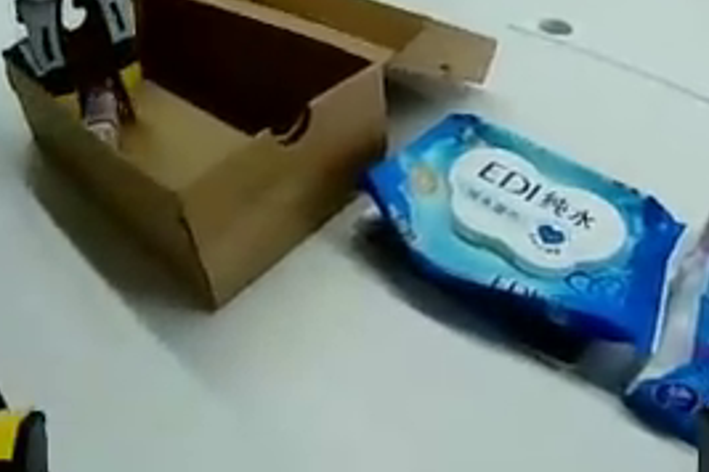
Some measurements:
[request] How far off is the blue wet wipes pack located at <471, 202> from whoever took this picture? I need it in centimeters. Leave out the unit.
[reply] 31.0
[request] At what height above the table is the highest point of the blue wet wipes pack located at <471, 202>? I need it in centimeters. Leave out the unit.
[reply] 4.3
